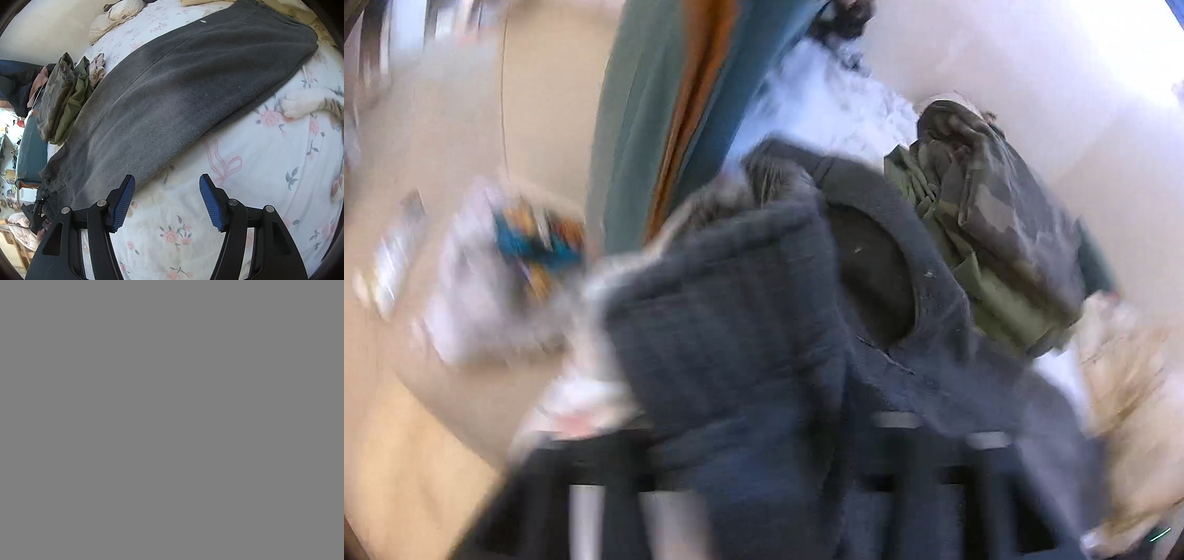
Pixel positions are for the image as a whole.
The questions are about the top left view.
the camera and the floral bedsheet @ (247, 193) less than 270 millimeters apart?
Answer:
yep
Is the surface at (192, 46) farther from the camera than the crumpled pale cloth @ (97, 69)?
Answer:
nope
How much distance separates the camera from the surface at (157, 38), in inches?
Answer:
8.3 inches
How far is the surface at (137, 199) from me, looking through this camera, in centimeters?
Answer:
19.1 centimeters
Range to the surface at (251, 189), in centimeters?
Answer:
11.7 centimeters
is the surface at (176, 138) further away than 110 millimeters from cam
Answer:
yep
